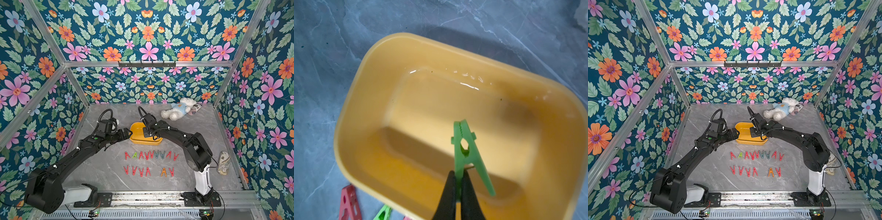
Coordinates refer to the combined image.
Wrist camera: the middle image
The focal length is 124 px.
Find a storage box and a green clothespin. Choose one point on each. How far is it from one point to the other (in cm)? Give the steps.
Storage box: pixel (357, 79), depth ~ 12.9 cm
Green clothespin: pixel (465, 152), depth ~ 8.6 cm
Difference across the image ~ 12.3 cm
Depth difference = 12.9 - 8.6 = 4.3 cm
Distance = sqrt(difference across the image**2 + depth difference**2) = sqrt(12.3**2 + 4.3**2) = 13.0 cm
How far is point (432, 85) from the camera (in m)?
0.19
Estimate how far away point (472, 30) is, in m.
0.20
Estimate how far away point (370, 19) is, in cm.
22.3
